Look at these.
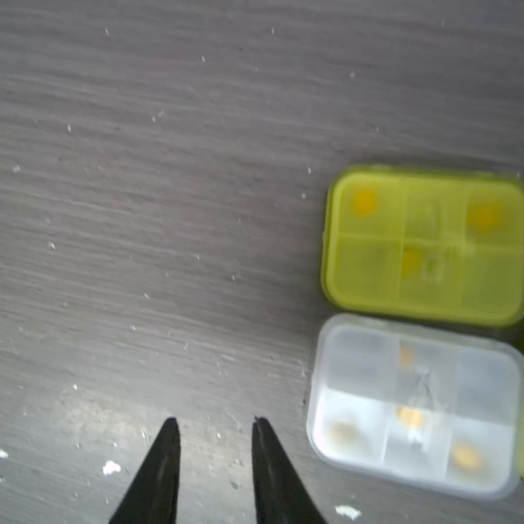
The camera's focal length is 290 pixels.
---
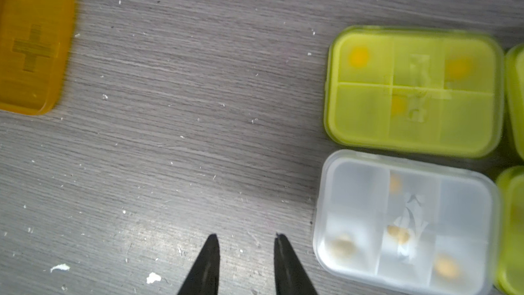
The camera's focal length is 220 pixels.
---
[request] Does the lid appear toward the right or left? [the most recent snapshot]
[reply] right
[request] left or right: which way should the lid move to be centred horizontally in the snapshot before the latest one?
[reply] left
